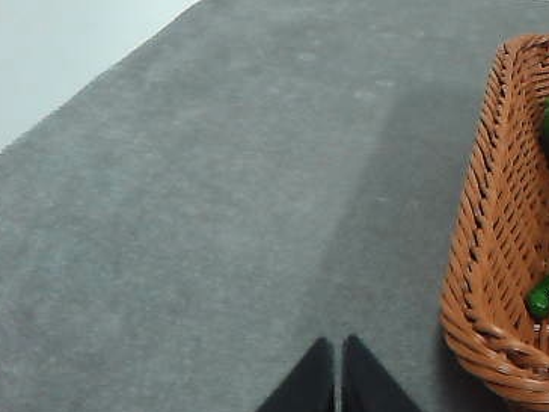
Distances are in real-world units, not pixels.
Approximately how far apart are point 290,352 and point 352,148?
17.5cm

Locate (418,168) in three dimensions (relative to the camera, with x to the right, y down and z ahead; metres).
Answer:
(0.085, -0.022, 0.399)

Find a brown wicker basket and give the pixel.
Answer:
(509,328)

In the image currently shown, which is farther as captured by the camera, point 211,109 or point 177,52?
point 177,52

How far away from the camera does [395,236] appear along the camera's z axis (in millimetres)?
344

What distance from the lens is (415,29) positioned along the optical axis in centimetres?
60.6

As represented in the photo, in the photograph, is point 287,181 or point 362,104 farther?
point 362,104

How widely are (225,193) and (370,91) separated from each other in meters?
0.165

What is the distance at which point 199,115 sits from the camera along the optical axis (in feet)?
1.500

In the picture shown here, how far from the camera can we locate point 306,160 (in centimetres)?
40.9

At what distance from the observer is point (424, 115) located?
1.496 ft

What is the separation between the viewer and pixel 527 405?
0.630ft

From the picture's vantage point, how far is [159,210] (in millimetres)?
366

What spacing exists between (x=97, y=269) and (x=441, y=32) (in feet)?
1.325

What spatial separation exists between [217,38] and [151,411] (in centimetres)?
39.6

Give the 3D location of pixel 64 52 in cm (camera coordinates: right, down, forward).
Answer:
(-24.5, -18.1, 83.0)

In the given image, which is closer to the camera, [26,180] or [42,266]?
[42,266]

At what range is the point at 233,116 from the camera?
45.7 centimetres
